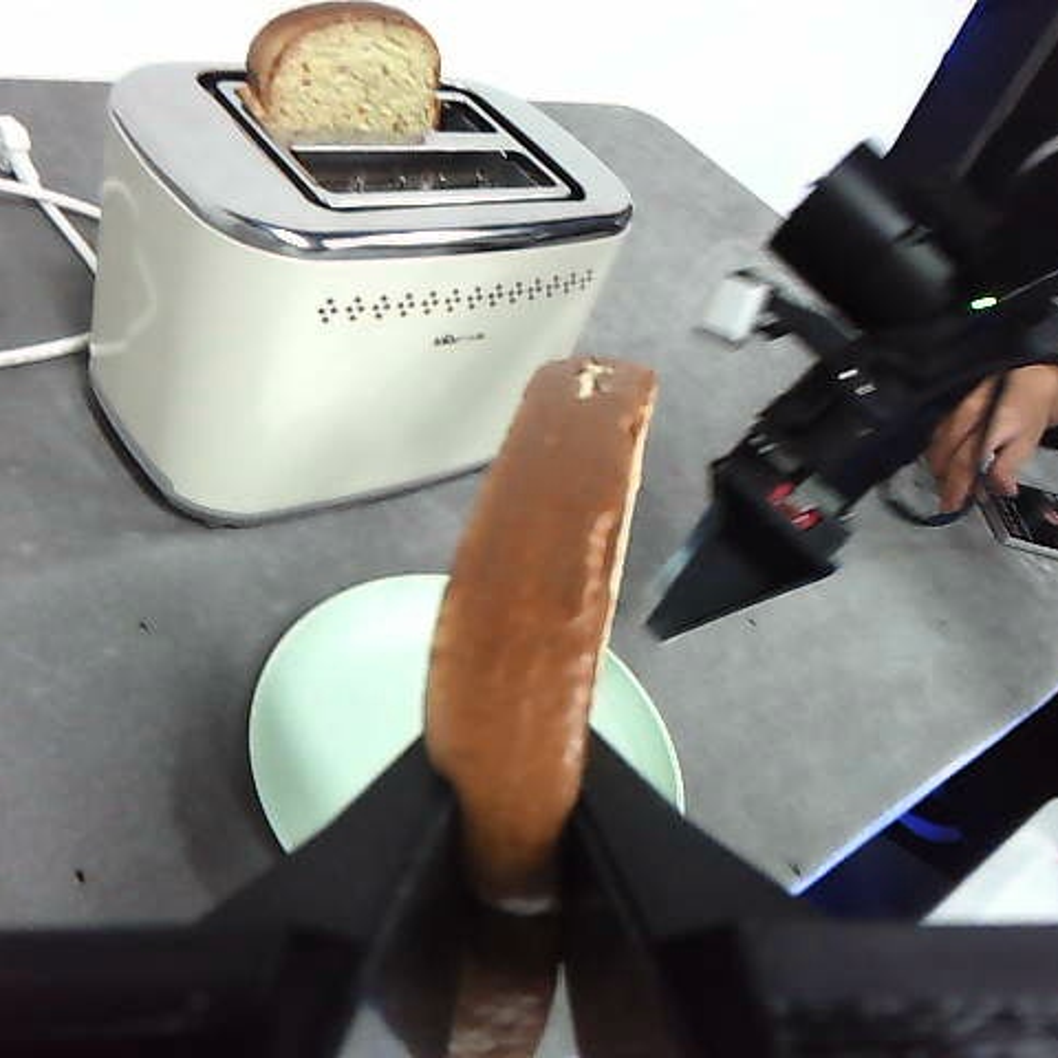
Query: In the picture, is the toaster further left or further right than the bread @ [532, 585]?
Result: Left.
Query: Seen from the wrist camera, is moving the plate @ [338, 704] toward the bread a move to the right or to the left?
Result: Right.
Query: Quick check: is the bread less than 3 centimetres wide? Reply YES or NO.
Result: YES.
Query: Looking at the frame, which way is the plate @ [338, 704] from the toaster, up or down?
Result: Down.
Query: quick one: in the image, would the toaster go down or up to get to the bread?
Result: Down.
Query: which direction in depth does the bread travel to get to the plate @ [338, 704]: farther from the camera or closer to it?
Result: Farther.
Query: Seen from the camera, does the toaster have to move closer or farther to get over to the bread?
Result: Closer.
